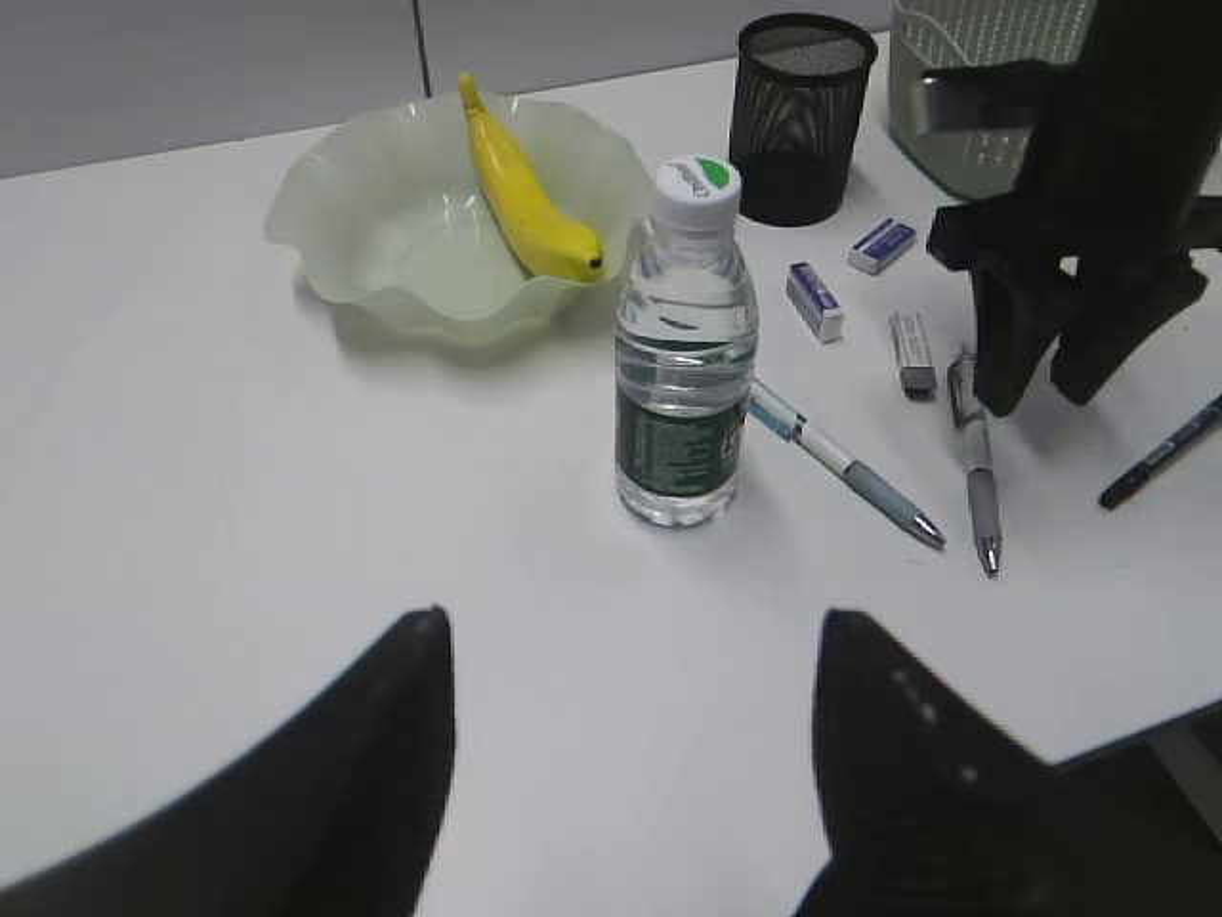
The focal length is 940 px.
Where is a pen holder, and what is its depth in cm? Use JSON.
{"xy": [802, 115], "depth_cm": 54.6}
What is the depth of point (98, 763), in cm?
36.0
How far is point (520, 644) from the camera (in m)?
0.394
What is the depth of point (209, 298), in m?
0.548
